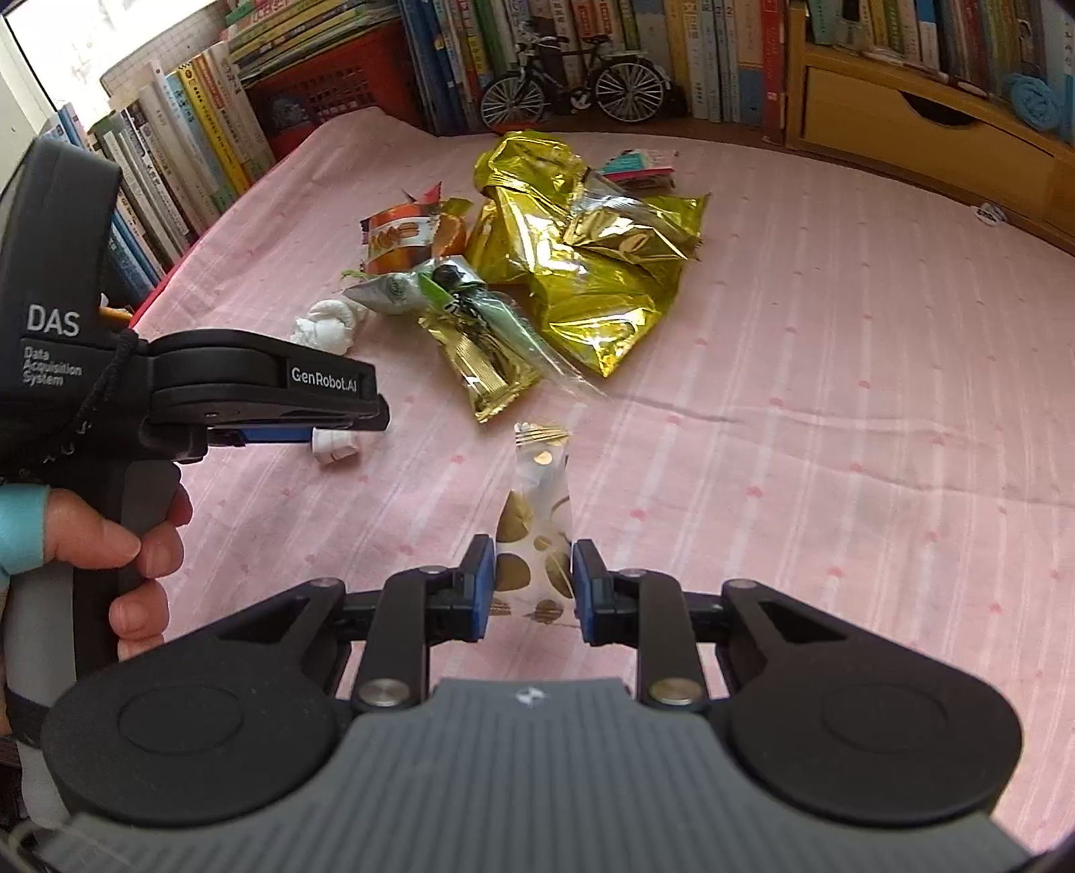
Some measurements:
Query: What's the gold packet at (535, 520)'s width? Use m. Just the number.
Result: 0.020
Query: If I'm looking through this camera, how far away is the red crate? Use m. Just the number.
Result: 0.388
Query: Which object has the greater depth, the model bicycle or the gold wrapper at (494, 374)?
Result: model bicycle
Query: At what distance from the camera does the gold packet at (535, 520) appear? Use m. Just the number.
Result: 0.139
